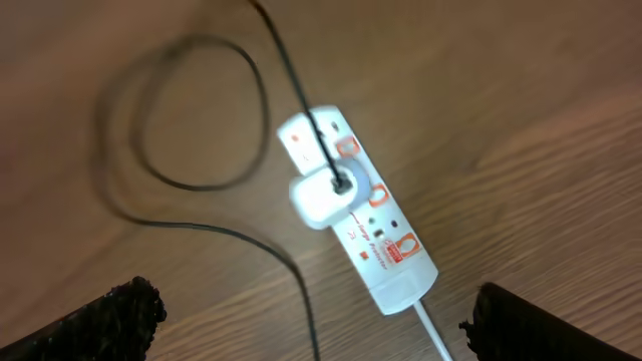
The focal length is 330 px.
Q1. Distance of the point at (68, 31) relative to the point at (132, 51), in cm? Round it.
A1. 9 centimetres

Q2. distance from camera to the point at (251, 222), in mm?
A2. 348 millimetres

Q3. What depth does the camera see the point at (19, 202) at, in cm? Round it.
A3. 39 centimetres

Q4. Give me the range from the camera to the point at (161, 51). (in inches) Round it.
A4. 15 inches

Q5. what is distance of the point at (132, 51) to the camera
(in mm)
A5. 383 millimetres

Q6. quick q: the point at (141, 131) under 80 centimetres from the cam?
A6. Yes

